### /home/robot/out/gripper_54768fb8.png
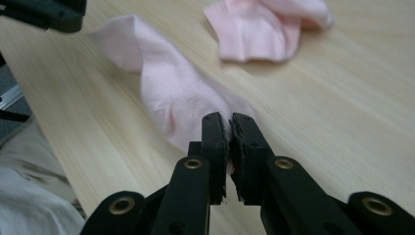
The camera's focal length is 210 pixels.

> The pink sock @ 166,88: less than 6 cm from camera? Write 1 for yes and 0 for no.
0
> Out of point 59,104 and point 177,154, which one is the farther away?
Point 59,104.
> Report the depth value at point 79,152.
About 17.5 cm.
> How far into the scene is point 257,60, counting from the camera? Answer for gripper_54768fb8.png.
About 17.7 cm.
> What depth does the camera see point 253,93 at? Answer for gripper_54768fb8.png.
About 16.5 cm.
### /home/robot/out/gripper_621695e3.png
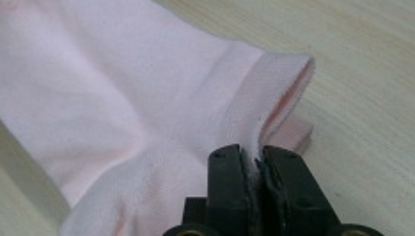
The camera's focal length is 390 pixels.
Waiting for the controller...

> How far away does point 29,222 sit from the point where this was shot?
About 16.2 cm.
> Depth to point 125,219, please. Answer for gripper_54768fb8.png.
About 5.1 cm.
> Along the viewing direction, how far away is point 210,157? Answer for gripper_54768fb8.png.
About 7.5 cm.
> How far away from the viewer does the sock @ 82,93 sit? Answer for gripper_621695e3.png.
About 16.1 cm.
